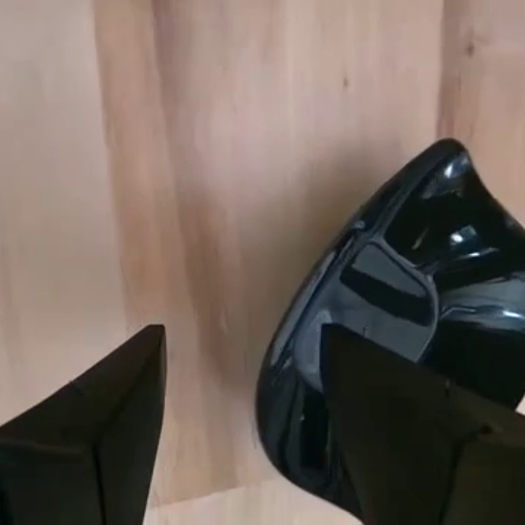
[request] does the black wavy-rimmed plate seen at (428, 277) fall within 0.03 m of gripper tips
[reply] no
